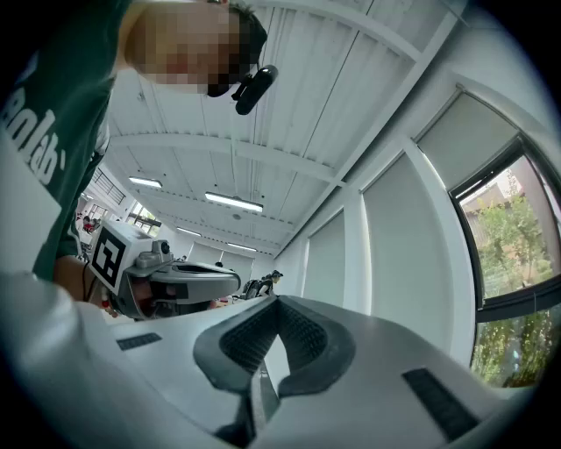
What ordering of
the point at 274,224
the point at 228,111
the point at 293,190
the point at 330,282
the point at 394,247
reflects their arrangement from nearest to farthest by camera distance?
the point at 394,247 → the point at 228,111 → the point at 330,282 → the point at 293,190 → the point at 274,224

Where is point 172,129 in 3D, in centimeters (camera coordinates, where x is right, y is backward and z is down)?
(-158.6, -135.4, -143.0)

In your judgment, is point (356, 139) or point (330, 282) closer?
point (356, 139)

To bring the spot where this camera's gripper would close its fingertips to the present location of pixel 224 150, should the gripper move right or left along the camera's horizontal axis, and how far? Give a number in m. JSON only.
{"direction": "left", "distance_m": 0.715}

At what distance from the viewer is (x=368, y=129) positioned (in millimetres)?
989

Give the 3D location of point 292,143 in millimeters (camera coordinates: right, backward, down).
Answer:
(148, -1476, -1030)

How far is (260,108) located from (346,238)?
1749 millimetres

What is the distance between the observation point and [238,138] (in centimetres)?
149.4

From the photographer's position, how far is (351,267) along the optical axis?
1226 millimetres

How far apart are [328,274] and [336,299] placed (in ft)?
1.391

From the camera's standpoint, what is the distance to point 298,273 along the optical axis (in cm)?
266.0

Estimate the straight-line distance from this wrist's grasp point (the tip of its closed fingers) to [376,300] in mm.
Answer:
1316

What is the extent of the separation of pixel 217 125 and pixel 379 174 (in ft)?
6.605

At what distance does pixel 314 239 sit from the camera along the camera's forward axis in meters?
2.696

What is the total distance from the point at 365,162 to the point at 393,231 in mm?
827

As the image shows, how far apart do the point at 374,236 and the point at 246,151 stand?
5.839 ft

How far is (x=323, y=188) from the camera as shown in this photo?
204.1cm

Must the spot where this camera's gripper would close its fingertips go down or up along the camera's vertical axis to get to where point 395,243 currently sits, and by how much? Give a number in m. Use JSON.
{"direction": "down", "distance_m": 0.087}

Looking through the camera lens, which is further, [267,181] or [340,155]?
[267,181]

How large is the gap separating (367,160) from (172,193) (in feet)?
13.824

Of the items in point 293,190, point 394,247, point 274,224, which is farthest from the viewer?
point 274,224

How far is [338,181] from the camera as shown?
163.6 cm

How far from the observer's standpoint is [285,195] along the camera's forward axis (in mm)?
2391

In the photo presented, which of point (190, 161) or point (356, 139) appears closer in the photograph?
point (356, 139)

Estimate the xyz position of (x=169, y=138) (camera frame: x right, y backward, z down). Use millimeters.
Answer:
(-1638, -1402, -1299)

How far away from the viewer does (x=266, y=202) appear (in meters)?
2.659

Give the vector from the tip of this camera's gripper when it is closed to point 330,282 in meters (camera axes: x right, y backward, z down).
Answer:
(0.706, -1.614, 0.738)
